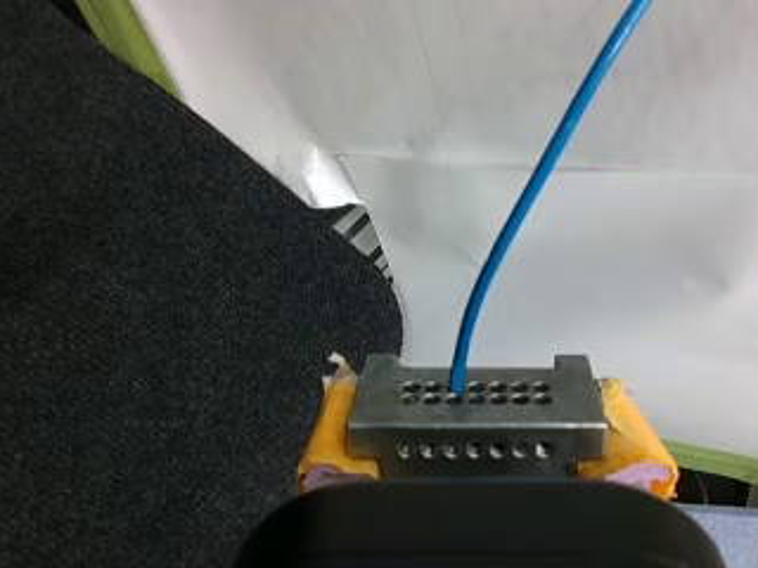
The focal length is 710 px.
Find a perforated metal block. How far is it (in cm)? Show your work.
Location: (479, 410)
Edge pixels: (349, 416), (602, 416)
Size in pixels = 602 - 349 = 253 px
Real size ≈ 4.1 cm
Distance = focal length × real size / size in pixels = 710 × 4.1 / 253 = 11.5 cm
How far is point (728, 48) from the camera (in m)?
0.286
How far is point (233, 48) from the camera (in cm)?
42.4
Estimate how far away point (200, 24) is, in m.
0.420
